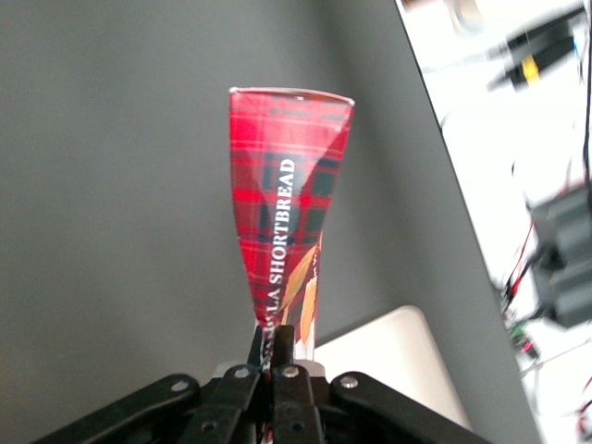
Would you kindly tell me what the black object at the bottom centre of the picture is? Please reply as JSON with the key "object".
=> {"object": "robot gripper"}
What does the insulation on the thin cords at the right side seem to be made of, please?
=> Plastic or rubber
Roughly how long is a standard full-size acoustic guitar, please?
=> A standard full-size acoustic guitar is about one metre long.
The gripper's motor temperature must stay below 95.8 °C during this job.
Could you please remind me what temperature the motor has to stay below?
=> 95.8 °C
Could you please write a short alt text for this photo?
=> A black gripper holds up a packet above a plain grey surface, with cables off to the right.
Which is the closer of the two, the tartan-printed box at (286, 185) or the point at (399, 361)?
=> The tartan-printed box.
